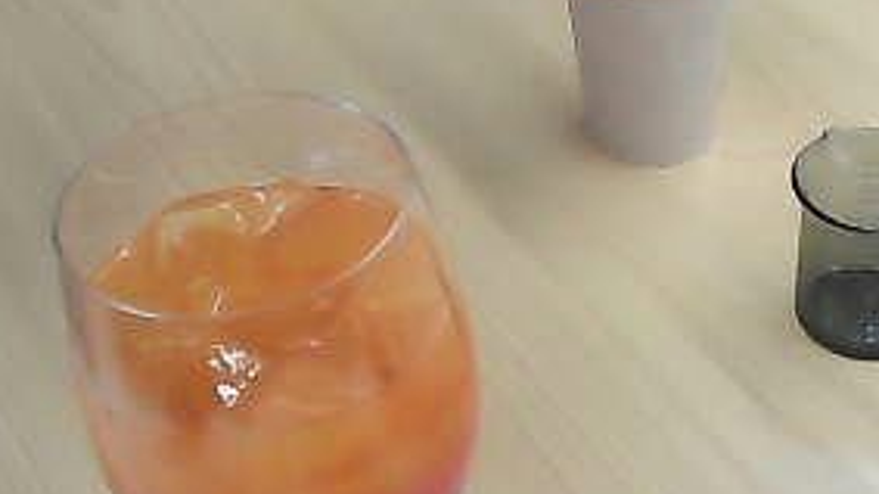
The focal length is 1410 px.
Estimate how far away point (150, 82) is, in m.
0.64
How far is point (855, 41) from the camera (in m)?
0.64
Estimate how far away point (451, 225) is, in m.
0.56
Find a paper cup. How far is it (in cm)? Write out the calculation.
Pixel: (650, 20)
Endpoints: (568, 9), (724, 36)
Apparent size = √((724 − 568)² + (36 − 9)²) = 158 px
Actual size ≈ 6.0 cm
Distance = focal length × actual size ÷ apparent size = 1410 × 6.0 ÷ 158 = 53.5 cm
